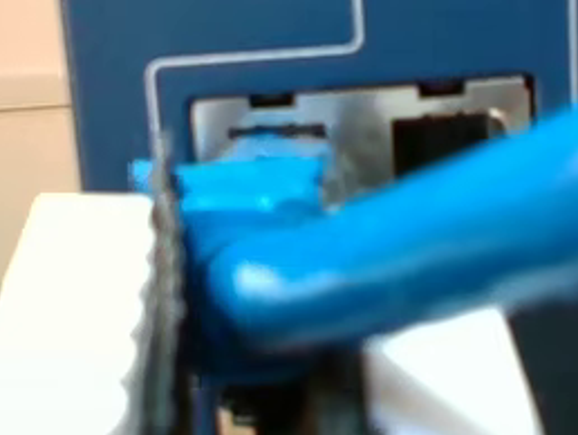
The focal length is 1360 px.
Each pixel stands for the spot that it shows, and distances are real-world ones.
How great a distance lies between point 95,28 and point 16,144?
2289 millimetres

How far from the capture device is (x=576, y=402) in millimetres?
84

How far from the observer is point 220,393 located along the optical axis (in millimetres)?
108

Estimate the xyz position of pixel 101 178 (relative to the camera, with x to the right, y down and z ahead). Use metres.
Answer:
(-0.014, -0.003, 0.106)

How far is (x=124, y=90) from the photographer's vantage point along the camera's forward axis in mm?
104

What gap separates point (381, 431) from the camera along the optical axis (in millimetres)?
79

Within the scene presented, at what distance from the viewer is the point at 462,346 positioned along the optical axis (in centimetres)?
8.9

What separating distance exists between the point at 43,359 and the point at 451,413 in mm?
26

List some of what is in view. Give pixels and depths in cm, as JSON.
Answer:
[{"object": "open port", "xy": [440, 142], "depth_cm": 10.4}]

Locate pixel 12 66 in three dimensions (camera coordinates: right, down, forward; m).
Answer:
(-0.471, -0.257, 2.331)

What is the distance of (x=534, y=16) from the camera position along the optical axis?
10.1 centimetres

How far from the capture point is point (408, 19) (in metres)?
0.101

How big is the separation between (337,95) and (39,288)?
0.087 feet

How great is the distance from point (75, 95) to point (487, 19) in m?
0.032

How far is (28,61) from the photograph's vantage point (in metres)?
2.327
